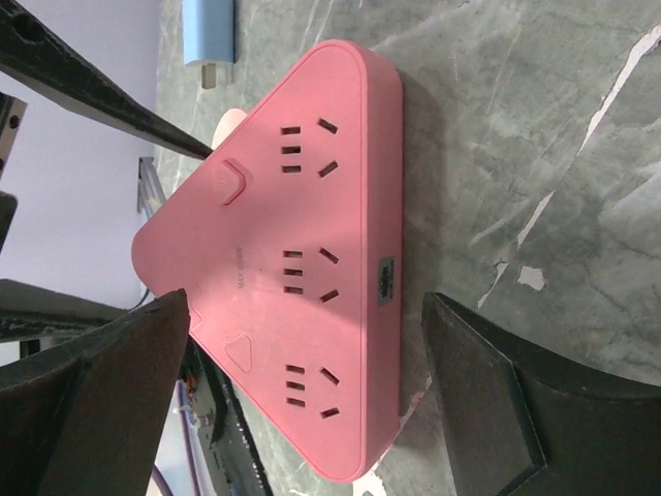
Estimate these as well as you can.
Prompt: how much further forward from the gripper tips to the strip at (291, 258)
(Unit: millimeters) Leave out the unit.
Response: 15

